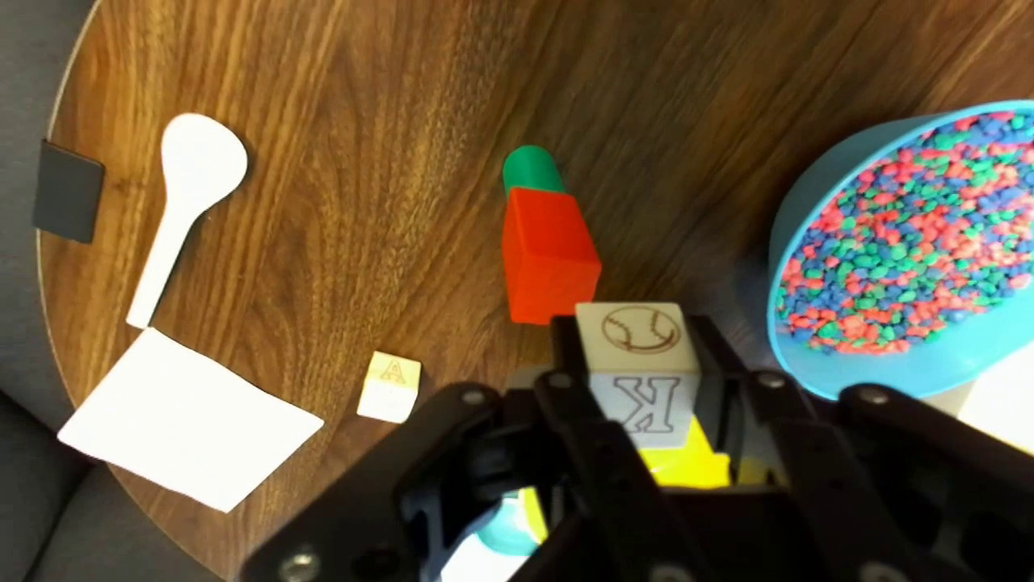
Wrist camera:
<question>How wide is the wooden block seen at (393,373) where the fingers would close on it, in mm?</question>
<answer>Roughly 34 mm.</answer>
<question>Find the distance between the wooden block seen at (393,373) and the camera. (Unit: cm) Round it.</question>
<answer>That's 38 cm.</answer>
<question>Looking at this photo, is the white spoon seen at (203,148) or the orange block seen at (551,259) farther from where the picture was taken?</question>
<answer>The white spoon is further.</answer>
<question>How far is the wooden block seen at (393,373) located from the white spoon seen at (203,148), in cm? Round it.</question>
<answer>About 17 cm, straight-line.</answer>
